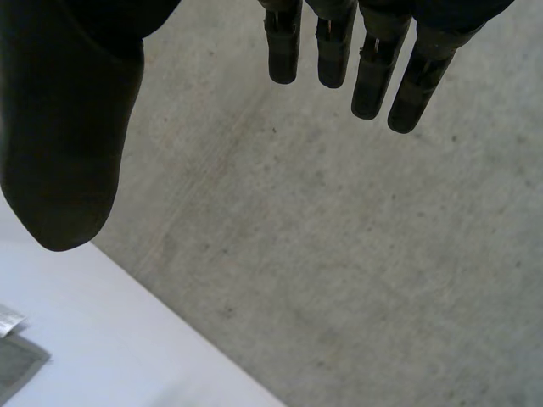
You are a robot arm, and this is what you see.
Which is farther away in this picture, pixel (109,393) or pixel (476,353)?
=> Pixel (476,353).
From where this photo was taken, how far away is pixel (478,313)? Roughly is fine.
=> About 583 mm.
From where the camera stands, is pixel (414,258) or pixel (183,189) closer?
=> Pixel (414,258).
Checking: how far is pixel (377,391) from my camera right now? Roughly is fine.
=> About 607 mm.
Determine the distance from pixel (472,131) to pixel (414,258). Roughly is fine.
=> About 252 mm.
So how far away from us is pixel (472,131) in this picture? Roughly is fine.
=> About 598 mm.
